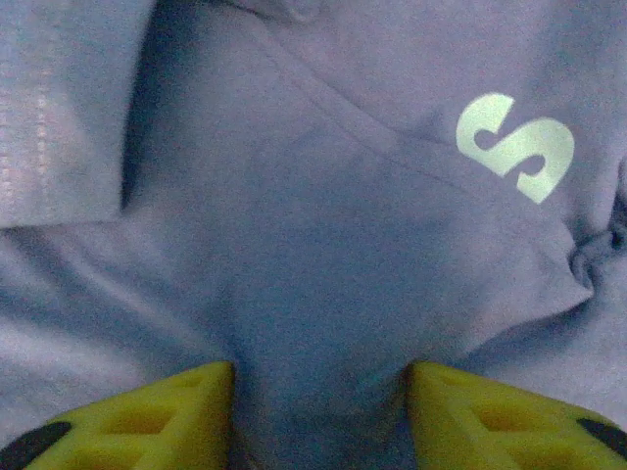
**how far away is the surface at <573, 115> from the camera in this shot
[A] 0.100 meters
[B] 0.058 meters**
[A]

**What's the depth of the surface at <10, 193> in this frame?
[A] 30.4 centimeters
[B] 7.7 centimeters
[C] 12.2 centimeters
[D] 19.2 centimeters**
[B]

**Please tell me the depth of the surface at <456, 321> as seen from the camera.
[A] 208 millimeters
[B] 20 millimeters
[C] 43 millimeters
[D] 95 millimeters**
[D]

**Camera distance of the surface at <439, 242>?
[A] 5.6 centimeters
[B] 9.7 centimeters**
[B]

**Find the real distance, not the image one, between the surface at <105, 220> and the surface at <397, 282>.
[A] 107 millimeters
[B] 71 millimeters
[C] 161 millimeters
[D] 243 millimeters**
[B]

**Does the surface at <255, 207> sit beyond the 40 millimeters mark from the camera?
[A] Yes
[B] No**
[A]

